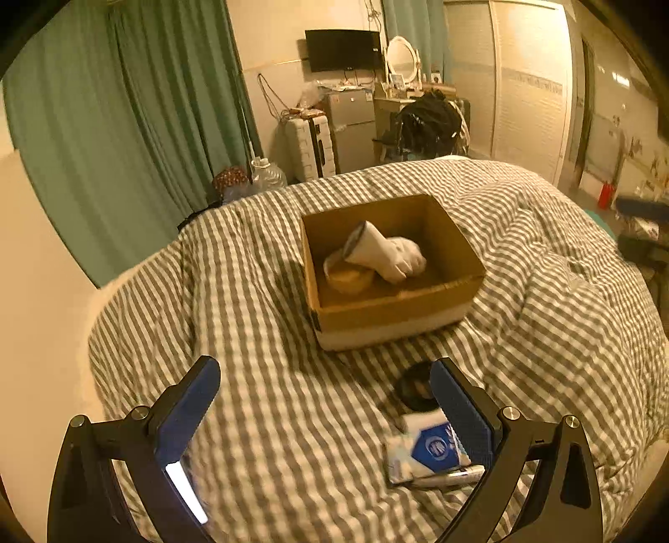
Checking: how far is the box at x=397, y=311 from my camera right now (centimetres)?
27.5 centimetres.

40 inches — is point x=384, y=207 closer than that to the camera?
Yes.

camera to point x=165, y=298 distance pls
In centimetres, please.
40.7 centimetres.

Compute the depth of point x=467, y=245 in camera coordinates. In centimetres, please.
29.7 centimetres.

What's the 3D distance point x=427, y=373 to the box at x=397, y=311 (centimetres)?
8.3 centimetres.

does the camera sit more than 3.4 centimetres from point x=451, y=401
Yes.

